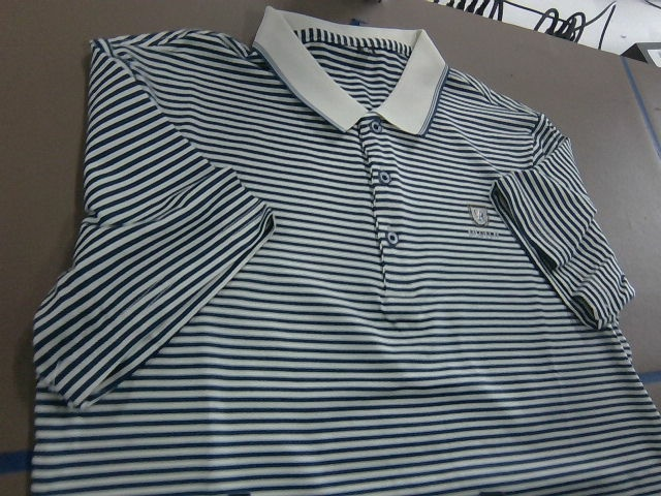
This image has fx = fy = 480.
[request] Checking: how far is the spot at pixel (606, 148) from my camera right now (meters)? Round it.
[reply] Its depth is about 0.53 meters.
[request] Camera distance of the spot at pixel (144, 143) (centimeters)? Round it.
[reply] 31 centimeters or so.
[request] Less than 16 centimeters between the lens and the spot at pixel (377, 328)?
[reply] no
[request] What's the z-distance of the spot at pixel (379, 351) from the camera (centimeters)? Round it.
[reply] 32 centimeters from the camera.
